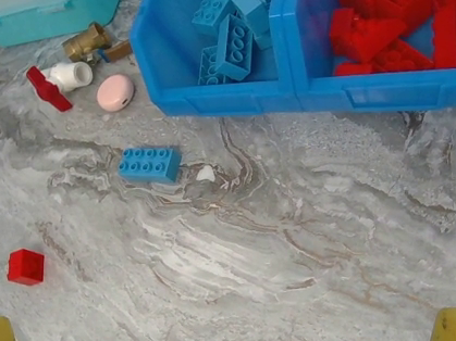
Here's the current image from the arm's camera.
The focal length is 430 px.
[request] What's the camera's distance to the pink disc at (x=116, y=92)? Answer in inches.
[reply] 20.4 inches
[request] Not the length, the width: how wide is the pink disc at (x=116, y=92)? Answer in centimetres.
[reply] 5.1 centimetres
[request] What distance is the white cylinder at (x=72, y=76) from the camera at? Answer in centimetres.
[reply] 54.5 centimetres
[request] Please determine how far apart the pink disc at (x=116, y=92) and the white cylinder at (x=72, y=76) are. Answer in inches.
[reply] 2.9 inches
